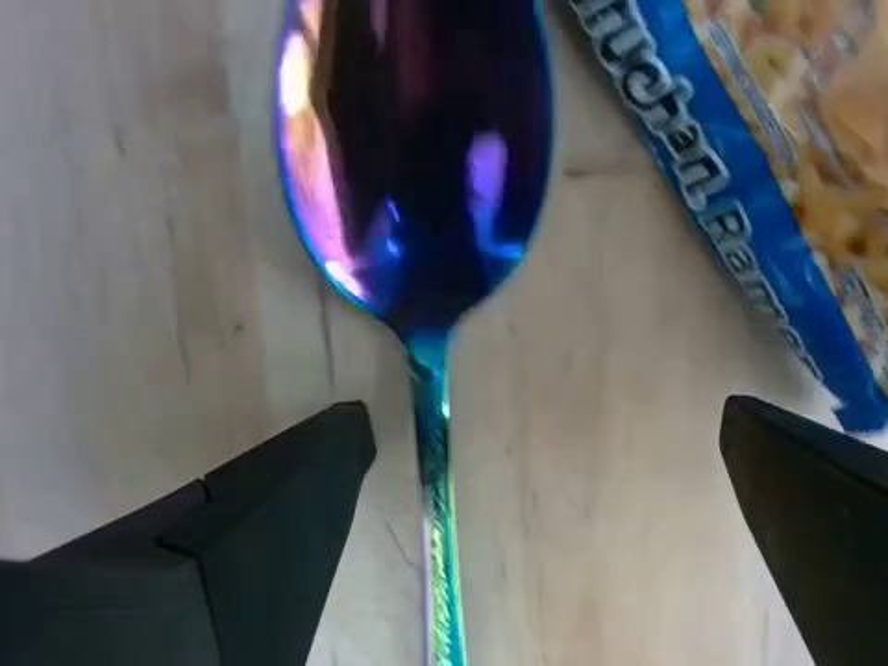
<question>To get the tool pointing straight at the ramen packet at x=870, y=128, which way do I go and by how much? No need to be exact. Answer in a sentence.</question>
<answer>5 centimetres right and 5 centimetres up should do it.</answer>
<question>What side-to-side motion aligns the claw with the spoon at x=415, y=93? No need to be exact. Tell me briefly.</question>
<answer>Roughly 2 centimetres left for the spoon at x=415, y=93.</answer>
<question>vertical offset of the spoon at x=415, y=93 from the tool axis in the gripper's frame? No need to be exact. Tell me briefly.</question>
<answer>About 6 centimetres up.</answer>
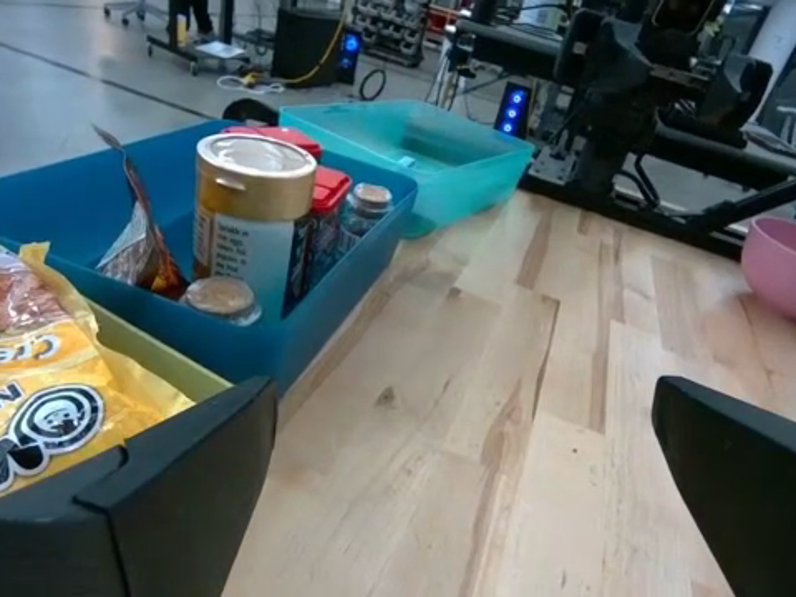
<question>To get the tool pointing straight at the packet at x=15, y=397, which way do I go and by how much? No need to be exact. Answer in a sentence.</question>
<answer>13 centimetres left and 2 centimetres down should do it.</answer>
<question>What side-to-side motion aligns the claw with the can at x=256, y=173? No need to be exact. Tell me briefly.</question>
<answer>Roughly 9 centimetres left for the can at x=256, y=173.</answer>
<question>vertical offset of the can at x=256, y=173 from the tool axis in the gripper's frame? No need to be exact. Tell me briefly.</question>
<answer>About 3 centimetres up.</answer>
